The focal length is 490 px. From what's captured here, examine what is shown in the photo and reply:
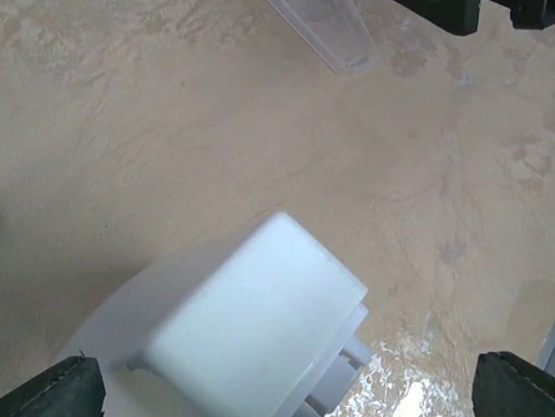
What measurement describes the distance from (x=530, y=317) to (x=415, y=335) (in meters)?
0.093

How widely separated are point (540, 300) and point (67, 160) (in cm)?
33.2

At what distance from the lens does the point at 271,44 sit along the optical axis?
37.0 centimetres

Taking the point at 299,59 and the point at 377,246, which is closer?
the point at 377,246

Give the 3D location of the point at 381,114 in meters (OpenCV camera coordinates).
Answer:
(0.079, -0.072, 0.372)

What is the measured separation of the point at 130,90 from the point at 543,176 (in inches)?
12.82

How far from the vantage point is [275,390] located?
0.082m

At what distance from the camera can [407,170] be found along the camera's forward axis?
0.358 m

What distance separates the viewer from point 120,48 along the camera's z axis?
0.333 meters

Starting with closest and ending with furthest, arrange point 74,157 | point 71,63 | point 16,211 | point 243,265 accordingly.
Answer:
point 243,265, point 16,211, point 74,157, point 71,63

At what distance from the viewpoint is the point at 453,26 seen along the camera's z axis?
0.746ft

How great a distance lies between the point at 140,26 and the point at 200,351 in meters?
0.316

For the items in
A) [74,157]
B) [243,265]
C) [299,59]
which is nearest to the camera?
[243,265]

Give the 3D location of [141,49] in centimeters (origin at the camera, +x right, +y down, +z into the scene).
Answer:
(-9.4, -11.0, 33.8)

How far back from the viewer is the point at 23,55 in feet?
1.023

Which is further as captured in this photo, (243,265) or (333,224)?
(333,224)

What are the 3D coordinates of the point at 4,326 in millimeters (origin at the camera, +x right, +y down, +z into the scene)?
(-140, 61, 249)

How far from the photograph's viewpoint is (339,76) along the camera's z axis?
37.6 centimetres

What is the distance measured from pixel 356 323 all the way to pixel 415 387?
0.762 feet

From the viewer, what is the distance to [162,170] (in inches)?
12.07

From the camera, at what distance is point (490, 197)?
1.210 ft

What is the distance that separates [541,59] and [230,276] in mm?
469

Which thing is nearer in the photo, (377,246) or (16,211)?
(16,211)
